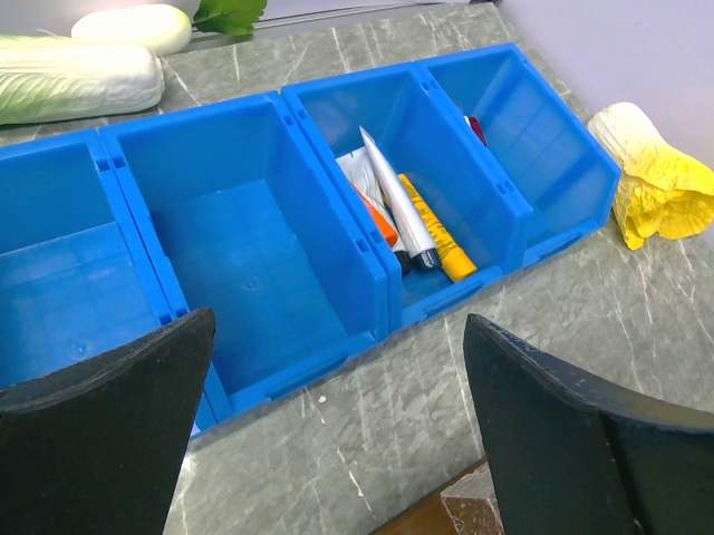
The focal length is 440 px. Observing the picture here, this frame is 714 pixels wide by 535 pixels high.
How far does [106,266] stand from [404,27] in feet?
1.797

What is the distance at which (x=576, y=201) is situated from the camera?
51.2 cm

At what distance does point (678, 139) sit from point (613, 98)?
0.118m

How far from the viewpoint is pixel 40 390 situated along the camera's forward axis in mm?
80

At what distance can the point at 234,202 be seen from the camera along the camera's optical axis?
1.504 ft

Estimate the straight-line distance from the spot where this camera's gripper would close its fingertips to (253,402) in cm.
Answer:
21.0

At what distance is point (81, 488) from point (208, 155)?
0.366 meters

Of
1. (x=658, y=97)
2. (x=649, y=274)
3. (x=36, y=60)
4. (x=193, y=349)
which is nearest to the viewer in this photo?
(x=193, y=349)

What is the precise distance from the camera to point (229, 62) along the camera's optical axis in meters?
0.547

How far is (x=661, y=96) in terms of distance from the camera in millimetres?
629

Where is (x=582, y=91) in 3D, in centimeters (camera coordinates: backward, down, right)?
(-72.3, -29.8, 38.0)

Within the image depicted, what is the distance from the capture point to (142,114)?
0.479 metres

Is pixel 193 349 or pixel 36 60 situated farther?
pixel 36 60

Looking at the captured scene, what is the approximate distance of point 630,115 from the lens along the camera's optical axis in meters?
0.583

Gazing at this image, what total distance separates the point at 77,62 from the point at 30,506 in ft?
1.532

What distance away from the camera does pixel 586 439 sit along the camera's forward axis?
70 mm

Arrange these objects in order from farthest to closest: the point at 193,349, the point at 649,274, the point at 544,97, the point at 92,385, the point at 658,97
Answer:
the point at 658,97
the point at 649,274
the point at 544,97
the point at 193,349
the point at 92,385

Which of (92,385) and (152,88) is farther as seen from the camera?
(152,88)

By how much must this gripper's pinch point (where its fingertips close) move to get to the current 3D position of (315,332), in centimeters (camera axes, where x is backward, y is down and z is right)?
(-27.0, 4.2, -3.3)

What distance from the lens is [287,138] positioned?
38.5 centimetres

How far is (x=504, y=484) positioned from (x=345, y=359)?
0.262 metres

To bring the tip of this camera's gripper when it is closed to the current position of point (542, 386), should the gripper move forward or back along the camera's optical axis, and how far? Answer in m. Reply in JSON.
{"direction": "back", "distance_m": 0.063}

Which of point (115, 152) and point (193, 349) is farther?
point (115, 152)

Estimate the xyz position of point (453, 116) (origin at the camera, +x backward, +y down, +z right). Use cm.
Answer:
(-43.5, -15.4, 9.8)

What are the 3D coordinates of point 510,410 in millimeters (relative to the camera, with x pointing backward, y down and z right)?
(-104, 34, 37)

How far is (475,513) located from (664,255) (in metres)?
0.463

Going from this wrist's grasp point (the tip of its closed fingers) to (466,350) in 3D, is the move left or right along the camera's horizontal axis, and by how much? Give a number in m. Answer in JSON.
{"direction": "right", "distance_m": 0.042}
